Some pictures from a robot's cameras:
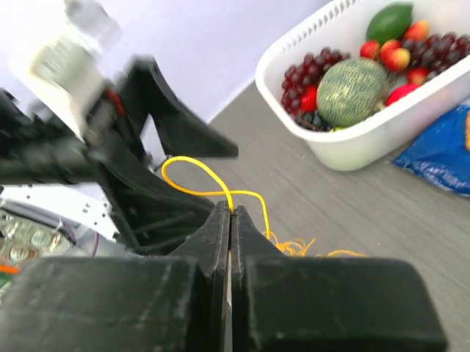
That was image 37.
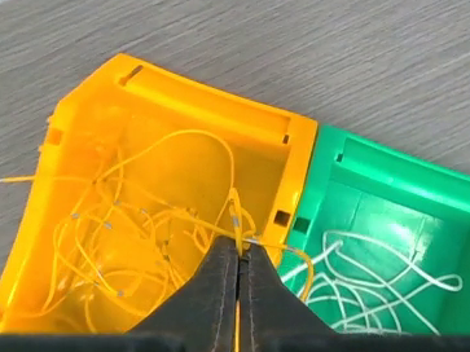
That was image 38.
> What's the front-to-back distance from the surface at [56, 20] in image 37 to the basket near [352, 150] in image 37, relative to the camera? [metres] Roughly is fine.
0.29
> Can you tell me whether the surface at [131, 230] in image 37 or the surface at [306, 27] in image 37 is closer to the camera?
surface at [131, 230] in image 37
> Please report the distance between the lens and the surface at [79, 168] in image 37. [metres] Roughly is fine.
0.21
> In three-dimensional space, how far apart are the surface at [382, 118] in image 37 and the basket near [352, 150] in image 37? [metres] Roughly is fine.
0.08
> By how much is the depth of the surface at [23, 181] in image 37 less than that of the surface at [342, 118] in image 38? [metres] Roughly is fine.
0.09
